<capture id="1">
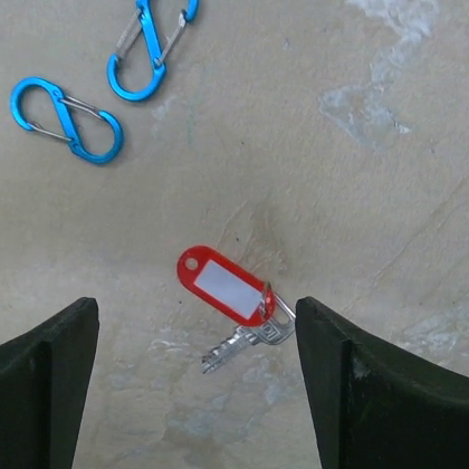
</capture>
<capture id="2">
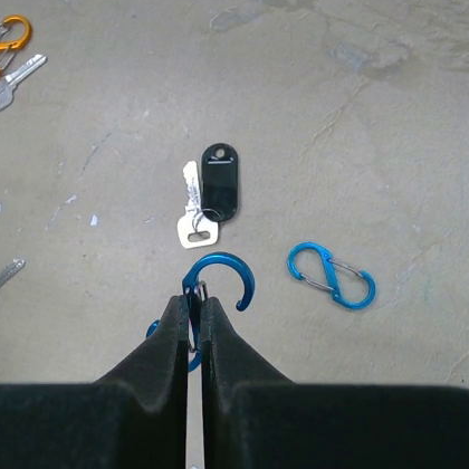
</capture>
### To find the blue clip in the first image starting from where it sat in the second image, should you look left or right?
left

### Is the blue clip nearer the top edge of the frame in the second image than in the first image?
no

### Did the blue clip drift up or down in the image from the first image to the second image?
down

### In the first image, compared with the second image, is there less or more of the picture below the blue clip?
more

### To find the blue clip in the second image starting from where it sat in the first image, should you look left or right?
right

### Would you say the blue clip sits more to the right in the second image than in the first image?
yes

